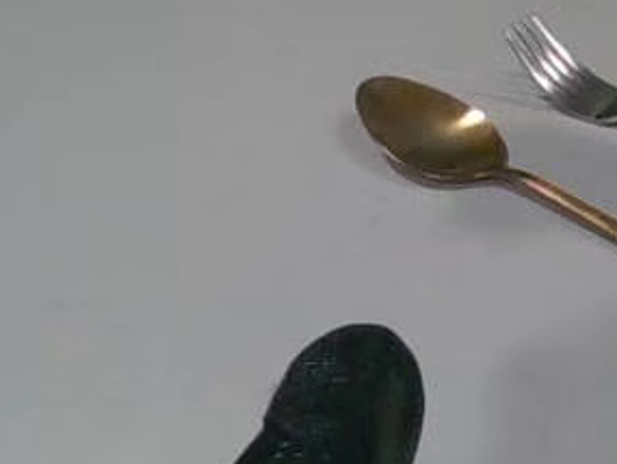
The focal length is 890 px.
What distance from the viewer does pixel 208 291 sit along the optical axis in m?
0.281

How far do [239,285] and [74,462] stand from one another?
0.071 meters

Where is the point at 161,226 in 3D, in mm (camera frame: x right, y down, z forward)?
(-47, -1, 308)

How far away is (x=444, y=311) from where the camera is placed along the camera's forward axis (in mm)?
256

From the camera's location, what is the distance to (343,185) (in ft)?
1.009

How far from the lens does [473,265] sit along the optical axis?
26.7 centimetres

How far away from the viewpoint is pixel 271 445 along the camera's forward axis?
0.230ft

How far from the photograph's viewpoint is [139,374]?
10.33 inches

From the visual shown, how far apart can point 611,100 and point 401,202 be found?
0.308ft

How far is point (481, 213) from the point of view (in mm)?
284

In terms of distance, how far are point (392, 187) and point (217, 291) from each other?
0.068m

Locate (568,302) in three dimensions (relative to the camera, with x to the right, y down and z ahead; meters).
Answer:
(0.076, 0.021, 0.251)

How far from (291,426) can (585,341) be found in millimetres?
187

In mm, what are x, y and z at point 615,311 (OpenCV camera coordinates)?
(89, 23, 246)

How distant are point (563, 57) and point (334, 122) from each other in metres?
0.093

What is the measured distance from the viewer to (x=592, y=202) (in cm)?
28.2

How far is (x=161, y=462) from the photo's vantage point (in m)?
0.238
